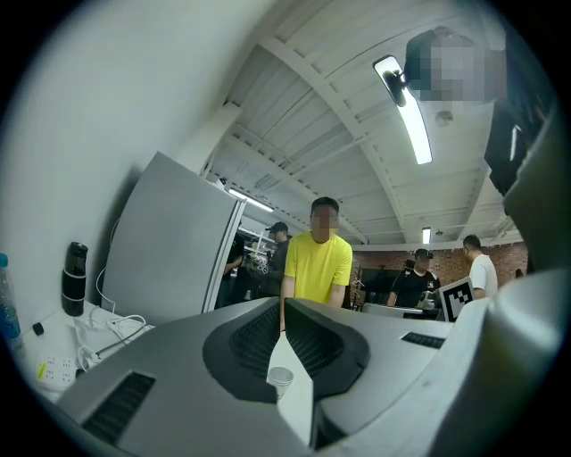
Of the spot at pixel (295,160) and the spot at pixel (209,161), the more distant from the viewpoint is the spot at pixel (295,160).
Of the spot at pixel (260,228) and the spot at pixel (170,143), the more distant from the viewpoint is the spot at pixel (260,228).
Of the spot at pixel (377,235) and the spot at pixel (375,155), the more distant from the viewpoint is the spot at pixel (377,235).
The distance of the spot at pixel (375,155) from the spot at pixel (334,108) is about 0.84m.
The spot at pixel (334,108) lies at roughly 1.05m from the camera.
